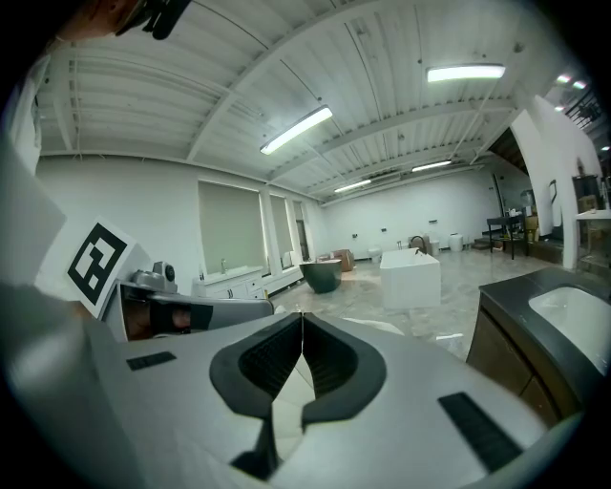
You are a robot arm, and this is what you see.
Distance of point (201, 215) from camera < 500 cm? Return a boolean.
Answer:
True
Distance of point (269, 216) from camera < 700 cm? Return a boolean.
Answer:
True
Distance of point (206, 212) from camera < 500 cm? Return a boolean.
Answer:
True
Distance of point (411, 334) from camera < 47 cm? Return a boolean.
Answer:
False
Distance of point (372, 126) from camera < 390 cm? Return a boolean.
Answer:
True
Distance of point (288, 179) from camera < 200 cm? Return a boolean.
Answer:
False
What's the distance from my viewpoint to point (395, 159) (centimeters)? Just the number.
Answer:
317
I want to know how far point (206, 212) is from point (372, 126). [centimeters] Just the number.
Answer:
332
